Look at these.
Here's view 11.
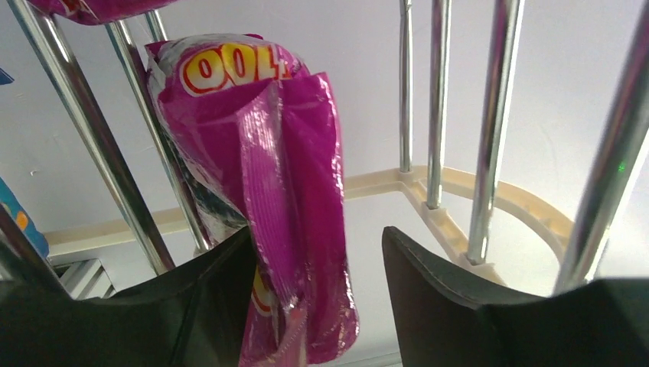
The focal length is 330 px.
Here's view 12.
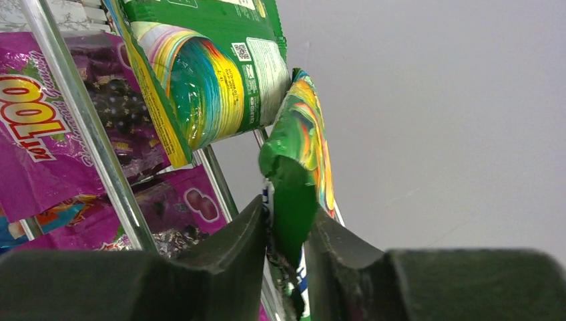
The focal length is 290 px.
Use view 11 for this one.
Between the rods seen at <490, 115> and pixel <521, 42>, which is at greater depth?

pixel <521, 42>

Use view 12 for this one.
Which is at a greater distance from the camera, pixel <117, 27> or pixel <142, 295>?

pixel <117, 27>

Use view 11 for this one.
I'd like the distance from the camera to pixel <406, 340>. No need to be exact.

10 centimetres

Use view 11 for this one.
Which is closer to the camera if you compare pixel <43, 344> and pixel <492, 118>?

pixel <43, 344>

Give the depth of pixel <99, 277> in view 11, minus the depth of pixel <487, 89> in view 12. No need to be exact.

10 centimetres

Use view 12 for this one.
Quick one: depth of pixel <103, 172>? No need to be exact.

13 centimetres

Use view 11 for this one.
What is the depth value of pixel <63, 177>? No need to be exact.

35 centimetres

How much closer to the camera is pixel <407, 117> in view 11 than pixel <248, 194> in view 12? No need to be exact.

22 centimetres

